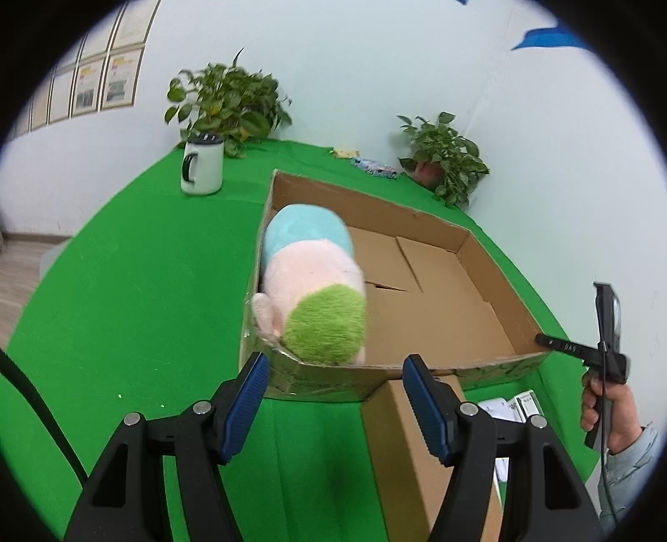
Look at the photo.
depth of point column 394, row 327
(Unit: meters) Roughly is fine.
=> about 0.33 m
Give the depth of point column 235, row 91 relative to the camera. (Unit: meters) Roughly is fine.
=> about 0.63 m
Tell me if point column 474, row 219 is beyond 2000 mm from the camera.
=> nope
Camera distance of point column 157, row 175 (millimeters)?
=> about 452 mm
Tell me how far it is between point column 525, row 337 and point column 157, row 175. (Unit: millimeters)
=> about 841 mm
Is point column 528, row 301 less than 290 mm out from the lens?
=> nope
